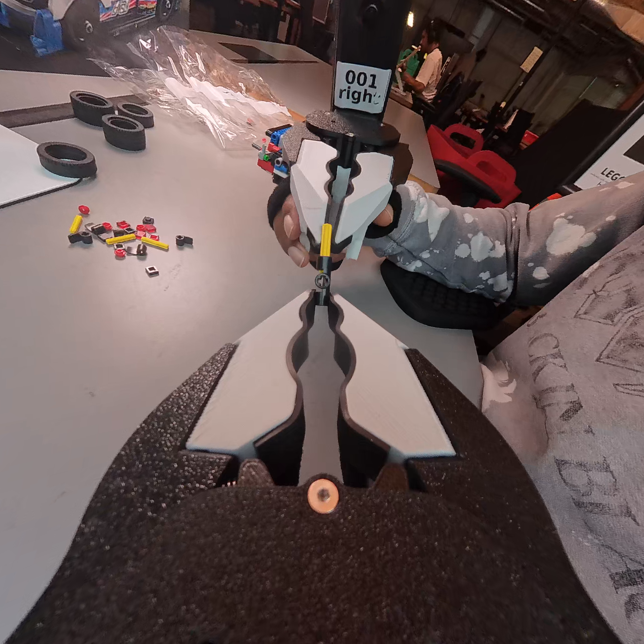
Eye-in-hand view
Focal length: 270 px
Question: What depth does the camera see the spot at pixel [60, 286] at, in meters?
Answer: about 0.200m

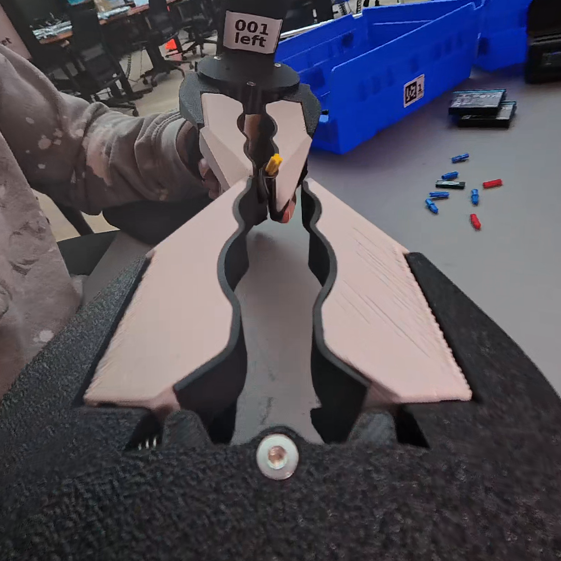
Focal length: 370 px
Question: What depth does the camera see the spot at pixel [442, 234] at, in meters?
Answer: about 0.287m

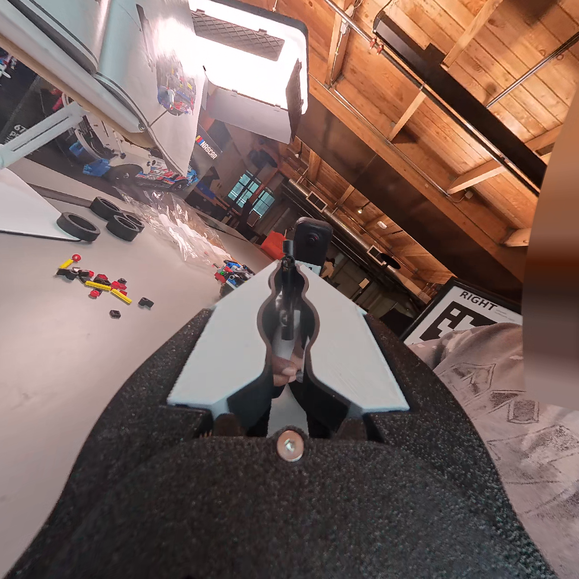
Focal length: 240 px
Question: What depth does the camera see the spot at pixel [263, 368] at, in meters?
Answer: about 0.073m

